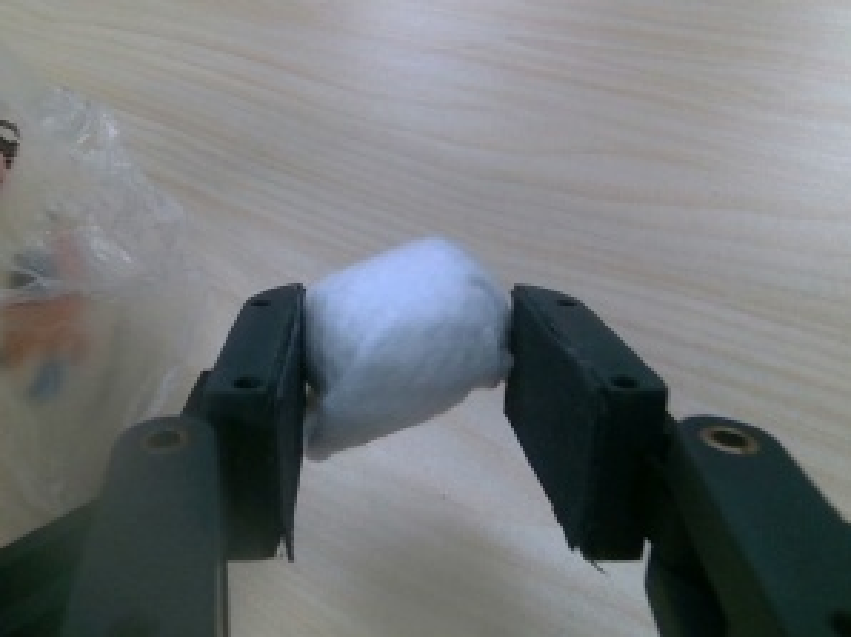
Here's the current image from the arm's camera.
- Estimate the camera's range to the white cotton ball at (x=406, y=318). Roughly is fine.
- 9 cm
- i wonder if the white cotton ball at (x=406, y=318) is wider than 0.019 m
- yep
